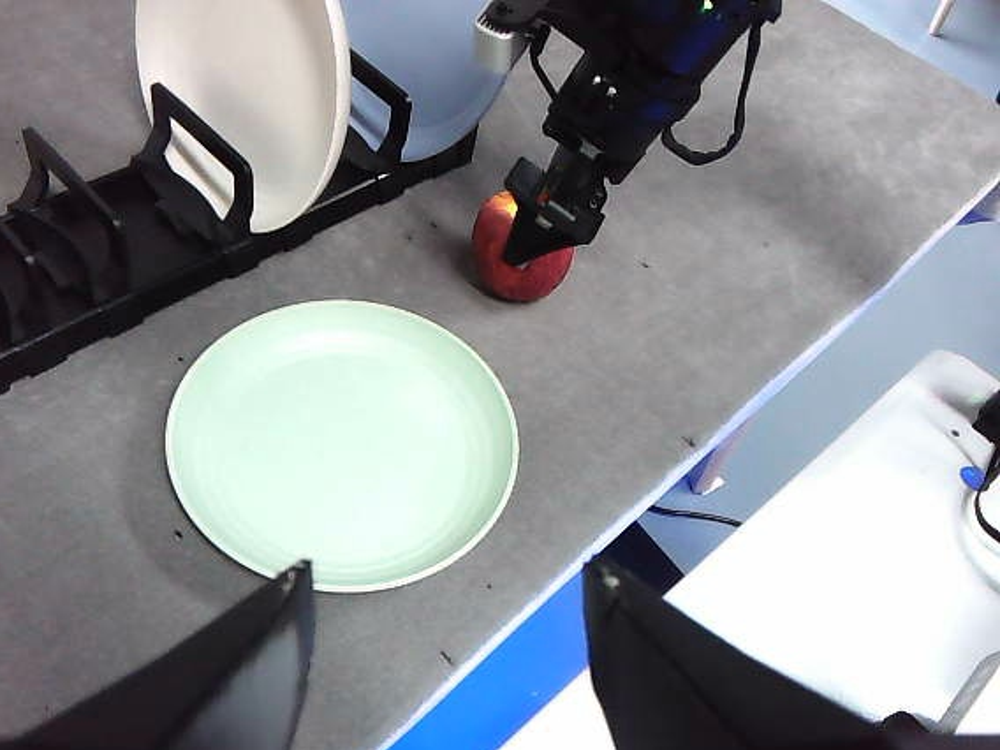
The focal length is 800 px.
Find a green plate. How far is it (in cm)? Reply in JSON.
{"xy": [342, 439], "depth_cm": 47.7}
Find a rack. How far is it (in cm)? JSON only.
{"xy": [67, 264], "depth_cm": 50.8}
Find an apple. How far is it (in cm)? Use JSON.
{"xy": [532, 280], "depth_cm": 55.2}
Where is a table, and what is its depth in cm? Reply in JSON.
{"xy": [16, 529], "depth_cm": 42.6}
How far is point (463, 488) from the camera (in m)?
0.468
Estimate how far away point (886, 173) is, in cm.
71.7
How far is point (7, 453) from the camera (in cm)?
45.0
